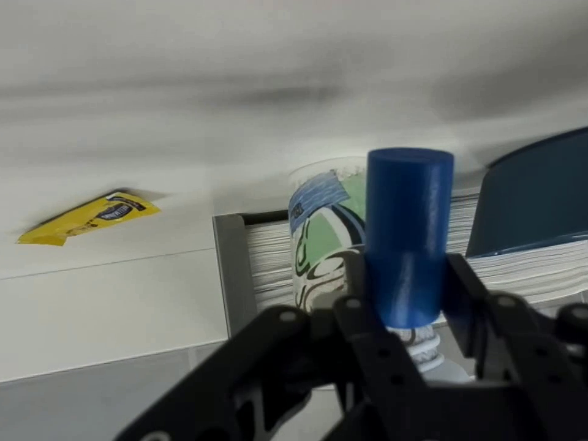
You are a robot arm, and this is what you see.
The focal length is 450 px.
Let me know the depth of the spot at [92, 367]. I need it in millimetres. The depth is 464 mm.
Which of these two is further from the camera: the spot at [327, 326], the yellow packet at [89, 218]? The farther one is the yellow packet at [89, 218].
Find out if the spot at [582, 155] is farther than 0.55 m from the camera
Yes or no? no
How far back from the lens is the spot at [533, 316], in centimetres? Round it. Estimated at 12 cm.
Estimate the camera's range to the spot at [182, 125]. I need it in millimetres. Approximately 186 mm.
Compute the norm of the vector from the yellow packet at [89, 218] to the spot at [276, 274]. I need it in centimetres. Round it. My estimate is 14 cm.
